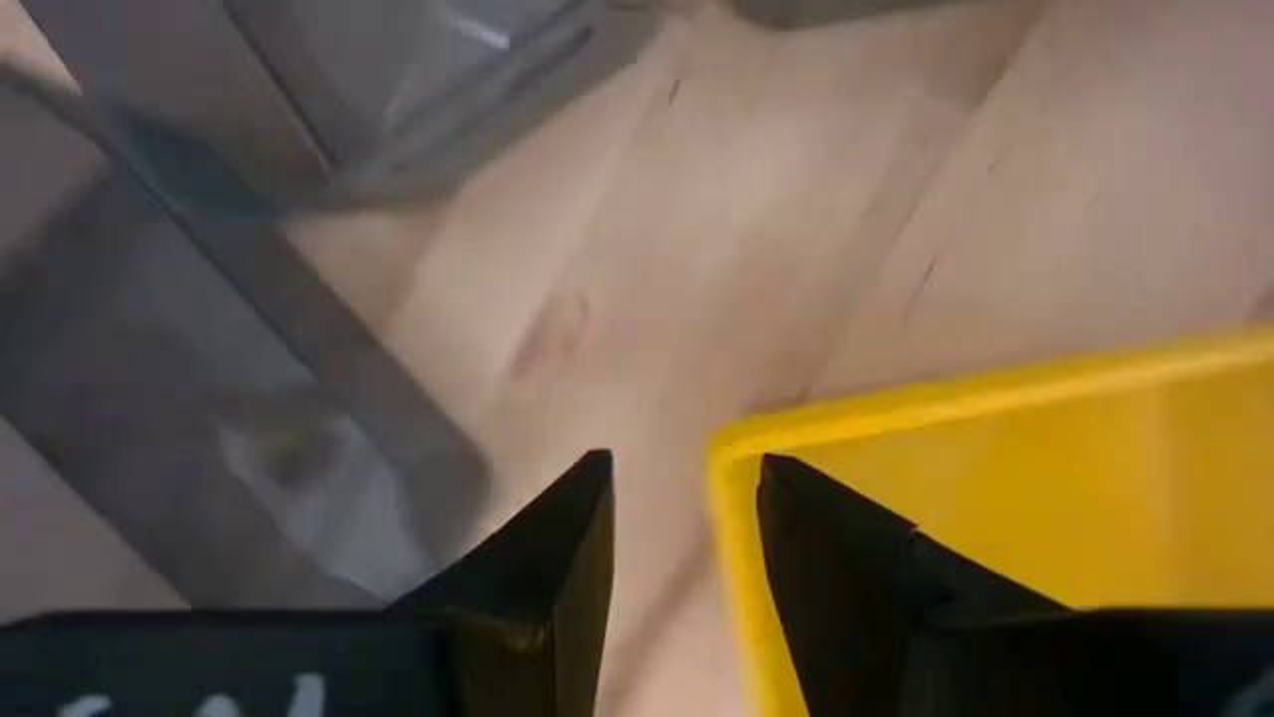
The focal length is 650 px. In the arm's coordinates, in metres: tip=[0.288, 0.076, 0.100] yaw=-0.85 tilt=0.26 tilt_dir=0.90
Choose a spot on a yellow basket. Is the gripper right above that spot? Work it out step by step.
Yellow basket: pixel (1077, 469)
Going straight down, the gripper lands at: (679, 384)
Error right in the image ~ 0.136 m
Error up in the image ~ -0.028 m
Image right, in the arm's axes = (cos(yaw), sin(yaw)) = (cos(-0.85), sin(-0.85)) = (0.660, -0.751)
Image up, in the arm's axes = (-sin(yaw), cos(yaw)) = (0.751, 0.660)
Move = error right * image right + error up * image up = 0.136 * (0.660, -0.751) + (-0.028) * (0.751, 0.660) = (0.069, -0.121) m
Goal = tip + move = (0.288, 0.076) + (0.069, -0.121) = (0.357, -0.045) m
Length of the move = sqrt(0.069**2 + (-0.121)**2) = 0.139 m
Lined up (within 0.02 m)? 0.139 >= 0.02, so no
